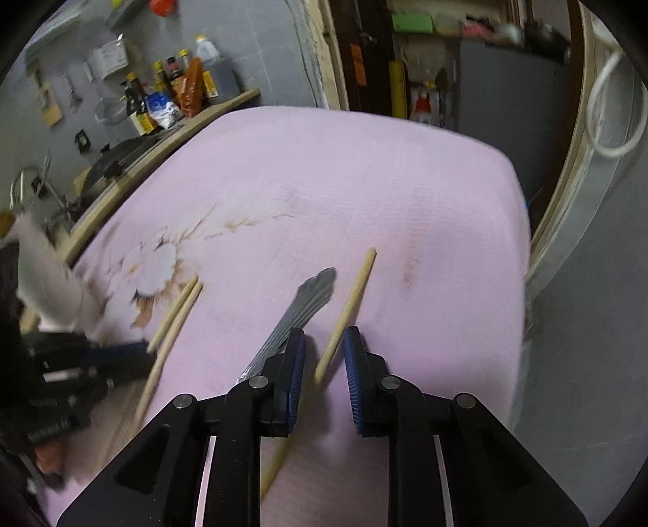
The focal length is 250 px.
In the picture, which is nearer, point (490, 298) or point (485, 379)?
point (485, 379)

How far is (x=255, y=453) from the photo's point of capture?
0.050 meters

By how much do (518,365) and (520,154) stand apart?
1.045m

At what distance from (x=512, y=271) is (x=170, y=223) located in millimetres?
289

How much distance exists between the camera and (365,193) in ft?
0.587

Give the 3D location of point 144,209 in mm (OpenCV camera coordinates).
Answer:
(-228, -79, 255)

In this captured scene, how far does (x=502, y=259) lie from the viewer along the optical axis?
0.126 meters

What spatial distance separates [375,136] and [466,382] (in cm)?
23.6

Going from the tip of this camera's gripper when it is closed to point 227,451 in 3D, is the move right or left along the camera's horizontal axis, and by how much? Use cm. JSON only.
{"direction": "left", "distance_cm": 2.5}

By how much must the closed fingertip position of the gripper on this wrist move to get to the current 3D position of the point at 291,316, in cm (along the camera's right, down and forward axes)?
(-1.7, -1.2, 0.4)

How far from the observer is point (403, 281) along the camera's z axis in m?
0.130

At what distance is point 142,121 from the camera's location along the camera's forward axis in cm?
56.5

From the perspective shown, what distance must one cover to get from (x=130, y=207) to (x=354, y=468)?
387mm

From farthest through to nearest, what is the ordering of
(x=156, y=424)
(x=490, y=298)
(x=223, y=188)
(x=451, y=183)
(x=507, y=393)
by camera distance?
(x=223, y=188), (x=451, y=183), (x=490, y=298), (x=507, y=393), (x=156, y=424)

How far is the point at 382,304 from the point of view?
125mm

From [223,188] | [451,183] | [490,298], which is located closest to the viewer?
[490,298]

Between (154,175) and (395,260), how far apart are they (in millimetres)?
381

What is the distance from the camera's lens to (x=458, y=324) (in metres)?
0.109

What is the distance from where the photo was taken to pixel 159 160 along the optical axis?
1.404 feet

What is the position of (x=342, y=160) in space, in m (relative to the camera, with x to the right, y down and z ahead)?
(0.019, -0.100, 0.210)

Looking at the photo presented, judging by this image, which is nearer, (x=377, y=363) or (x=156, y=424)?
(x=156, y=424)

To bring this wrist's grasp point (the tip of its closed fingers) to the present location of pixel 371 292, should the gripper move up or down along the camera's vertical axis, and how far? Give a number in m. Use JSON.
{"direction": "up", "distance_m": 0.025}

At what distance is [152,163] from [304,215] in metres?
0.469

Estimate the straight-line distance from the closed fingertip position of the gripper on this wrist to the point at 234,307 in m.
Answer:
0.058

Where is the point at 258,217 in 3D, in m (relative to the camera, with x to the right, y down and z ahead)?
(-0.049, -0.041, 0.186)

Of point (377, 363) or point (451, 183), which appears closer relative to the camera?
point (377, 363)

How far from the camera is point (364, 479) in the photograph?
0.076 meters
